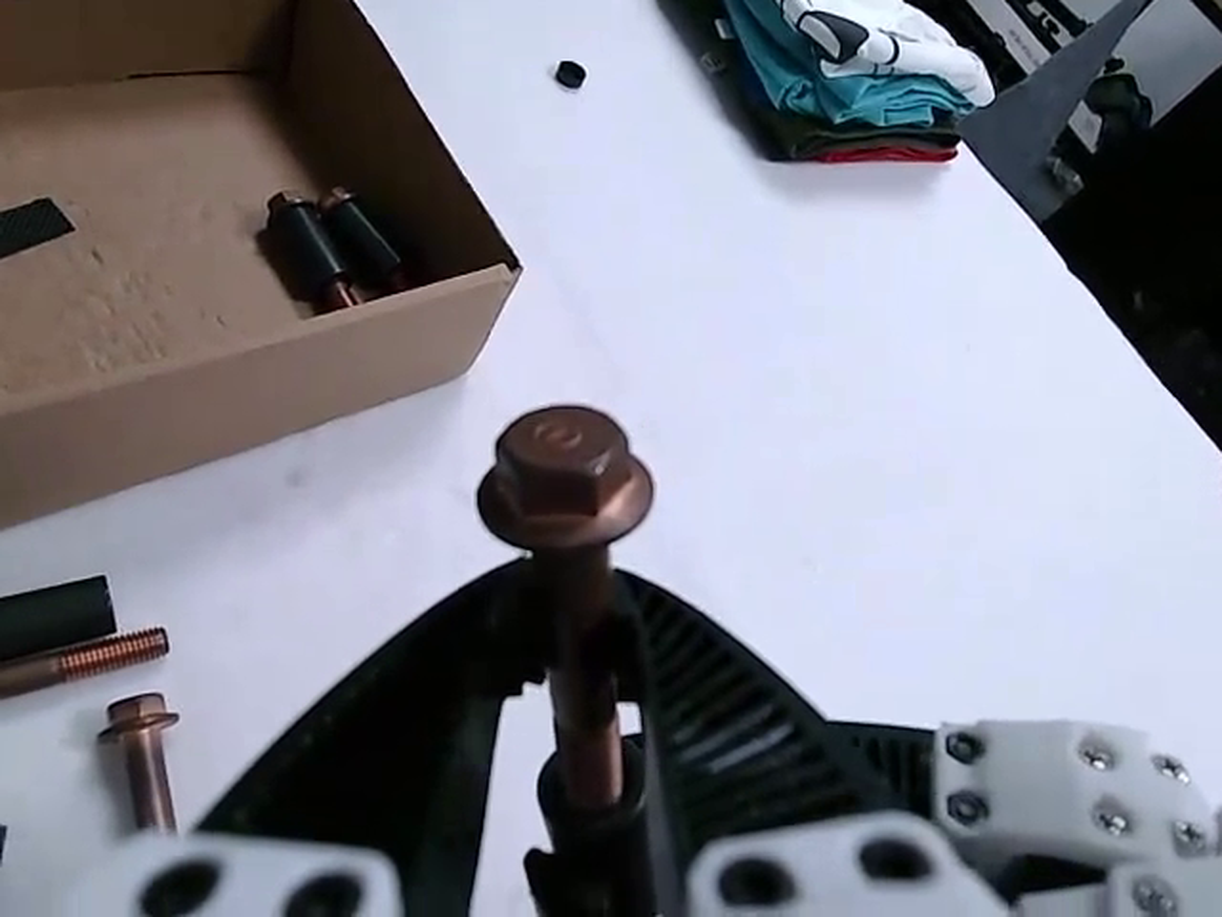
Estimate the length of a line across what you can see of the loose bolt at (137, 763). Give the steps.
Real size ≈ 3.5 cm
Opposite edges: (136, 827), (139, 693)
Apparent size = √((139 - 136)² + (827 - 693)²) = 134 px
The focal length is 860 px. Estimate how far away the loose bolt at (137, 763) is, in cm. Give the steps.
Distance from the camera = focal length · real size / apparent size = 860 · 3.5 / 134 = 22.5 cm
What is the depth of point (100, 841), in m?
0.233
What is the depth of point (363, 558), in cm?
30.2
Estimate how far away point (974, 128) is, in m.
1.484
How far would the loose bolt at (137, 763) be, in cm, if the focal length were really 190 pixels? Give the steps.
Distance from the camera = focal length · real size / apparent size = 190 · 3.5 / 134 = 5.0 cm
